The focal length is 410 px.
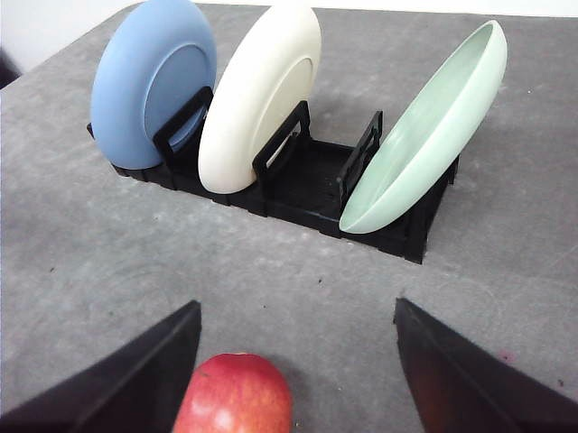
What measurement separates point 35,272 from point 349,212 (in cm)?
34.8

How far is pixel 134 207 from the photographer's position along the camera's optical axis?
49.2 centimetres

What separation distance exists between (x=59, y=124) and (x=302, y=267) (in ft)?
1.656

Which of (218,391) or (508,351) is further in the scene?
(508,351)

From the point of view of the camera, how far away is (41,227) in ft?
1.631

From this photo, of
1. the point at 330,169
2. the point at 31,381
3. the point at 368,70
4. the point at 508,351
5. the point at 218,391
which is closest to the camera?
the point at 218,391

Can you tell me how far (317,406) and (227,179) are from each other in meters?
0.206

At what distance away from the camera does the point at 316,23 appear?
36.9 cm

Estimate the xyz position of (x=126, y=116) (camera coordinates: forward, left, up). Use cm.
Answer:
(40.1, 16.6, 9.7)

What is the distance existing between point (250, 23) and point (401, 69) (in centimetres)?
34.1

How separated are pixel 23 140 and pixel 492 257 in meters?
0.682

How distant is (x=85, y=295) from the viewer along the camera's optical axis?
41.6 cm

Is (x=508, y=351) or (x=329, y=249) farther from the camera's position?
(x=329, y=249)

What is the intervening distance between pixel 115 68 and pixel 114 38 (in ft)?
0.086

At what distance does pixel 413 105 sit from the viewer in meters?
0.412

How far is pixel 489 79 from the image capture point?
256mm

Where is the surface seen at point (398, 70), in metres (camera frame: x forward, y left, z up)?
(0.580, -0.144, 0.205)

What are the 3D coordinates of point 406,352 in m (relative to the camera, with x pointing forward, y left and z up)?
(0.113, -0.030, -0.038)

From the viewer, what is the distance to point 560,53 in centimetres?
53.6

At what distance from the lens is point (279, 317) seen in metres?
0.362

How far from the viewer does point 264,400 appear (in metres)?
0.257

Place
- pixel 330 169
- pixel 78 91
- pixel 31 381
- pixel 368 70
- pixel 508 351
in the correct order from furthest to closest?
1. pixel 78 91
2. pixel 368 70
3. pixel 330 169
4. pixel 31 381
5. pixel 508 351

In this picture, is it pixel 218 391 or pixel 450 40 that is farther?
pixel 450 40
